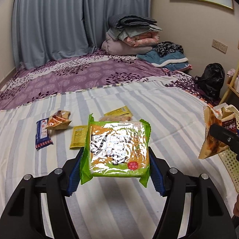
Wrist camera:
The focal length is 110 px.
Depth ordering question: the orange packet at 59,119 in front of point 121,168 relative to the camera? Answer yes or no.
no

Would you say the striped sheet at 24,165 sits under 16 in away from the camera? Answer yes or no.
yes

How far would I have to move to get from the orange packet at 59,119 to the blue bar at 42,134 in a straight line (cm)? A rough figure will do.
about 7 cm

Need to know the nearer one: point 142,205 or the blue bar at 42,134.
point 142,205

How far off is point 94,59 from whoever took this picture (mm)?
about 1050 mm

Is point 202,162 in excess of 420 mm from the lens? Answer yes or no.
no

